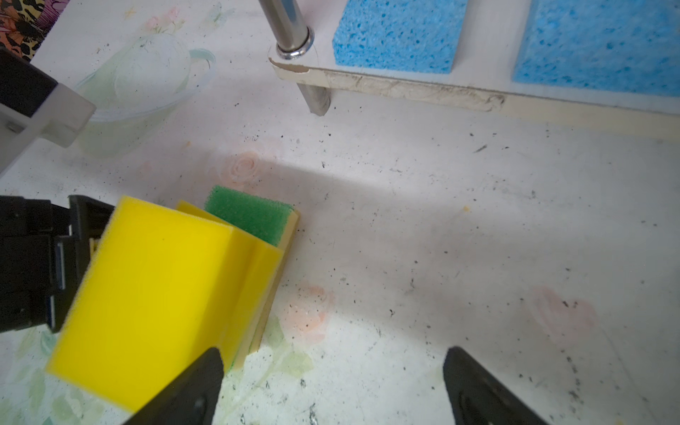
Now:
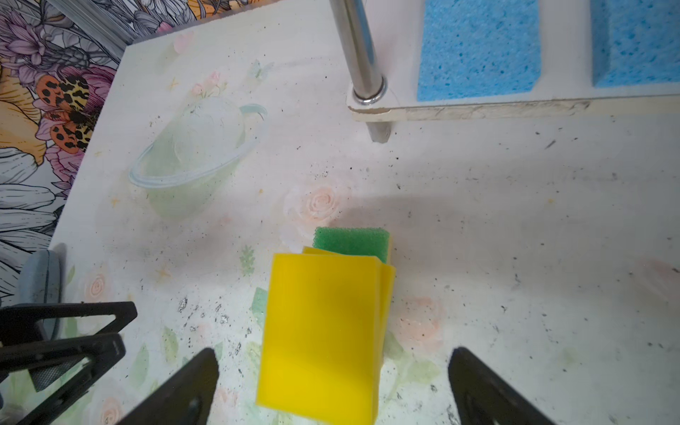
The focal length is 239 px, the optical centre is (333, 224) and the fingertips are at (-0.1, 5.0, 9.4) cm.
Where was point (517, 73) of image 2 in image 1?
[432, 46]
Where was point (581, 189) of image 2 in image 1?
[498, 202]
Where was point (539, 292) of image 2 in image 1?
[429, 302]
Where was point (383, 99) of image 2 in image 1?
[305, 56]
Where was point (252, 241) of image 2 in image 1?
[166, 195]
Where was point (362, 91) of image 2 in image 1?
[280, 41]
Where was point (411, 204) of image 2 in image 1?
[331, 186]
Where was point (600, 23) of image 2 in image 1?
[532, 9]
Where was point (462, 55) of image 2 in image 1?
[384, 16]
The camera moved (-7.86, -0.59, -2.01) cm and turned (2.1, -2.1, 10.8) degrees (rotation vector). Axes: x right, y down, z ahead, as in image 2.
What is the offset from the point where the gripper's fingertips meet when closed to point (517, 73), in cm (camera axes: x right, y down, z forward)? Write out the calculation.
Same point in image 1: (432, 46)
Lens distortion: small
Corrected for the turn = (432, 46) rotated by (-2.1, 2.1, -10.8) degrees = (405, 41)
Shift in x = 405 - 517 = -112 px
Pixels from centre = 405 - 333 = 72 px
Depth = (focal length × move right - pixels from centre × move ahead) / shift = (239 × (-7.86) - 72 × (-2.01)) / (-112) = (-1878.54 - (-144.72)) / (-112) = -1733.82 / (-112) = 15.5 cm
Right of the camera ≈ 12.0 cm
Down from the camera ≈ -9.2 cm
Offset = (right, down, depth) - fingertips = (12.0, -9.2, 15.5) - (-0.1, 5.0, 9.4) = (12.1, -14.2, 6.1) cm
Between the fingers? no
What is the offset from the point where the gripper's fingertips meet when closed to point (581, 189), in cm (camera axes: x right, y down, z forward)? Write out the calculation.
Same point in image 1: (498, 202)
Lens distortion: small
Corrected for the turn = (498, 202) rotated by (-2.1, 2.1, -10.8) degrees = (504, 178)
Shift in x = 504 - 581 = -77 px
Pixels from centre = 504 - 333 = 171 px
Depth = (focal length × move right - pixels from centre × move ahead) / shift = (239 × (-7.86) - 171 × (-2.01)) / (-77) = (-1878.54 - (-343.71)) / (-77) = -1534.83 / (-77) = 19.9 cm
Right of the camera ≈ 20.8 cm
Down from the camera ≈ -2.8 cm
Offset = (right, down, depth) - fingertips = (20.8, -2.8, 19.9) - (-0.1, 5.0, 9.4) = (20.9, -7.8, 10.5) cm
Between the fingers? no
